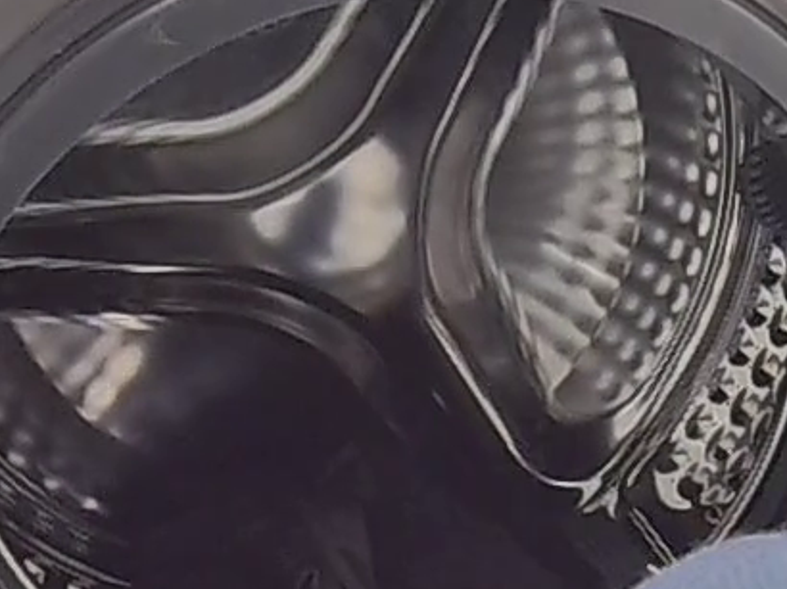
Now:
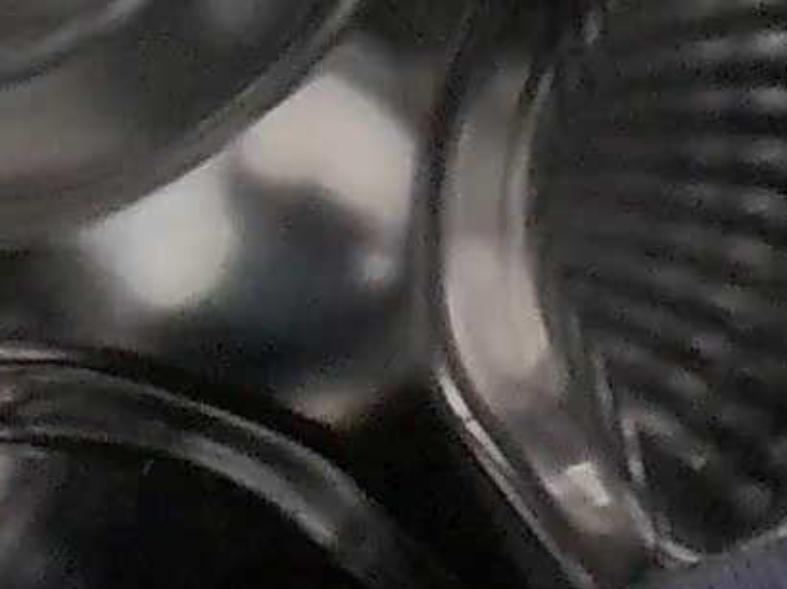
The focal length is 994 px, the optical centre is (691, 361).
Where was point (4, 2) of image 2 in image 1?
[200, 105]
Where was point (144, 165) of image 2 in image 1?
[269, 183]
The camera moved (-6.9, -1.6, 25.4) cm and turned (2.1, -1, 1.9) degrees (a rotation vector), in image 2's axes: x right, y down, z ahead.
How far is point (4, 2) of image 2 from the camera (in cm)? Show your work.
Match in image 1: (200, 105)
Lens distortion: too large to triangulate
Depth ~ 21.0 cm
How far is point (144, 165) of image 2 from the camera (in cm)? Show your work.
Match in image 1: (269, 183)
Lens distortion: too large to triangulate
Depth ~ 22.8 cm
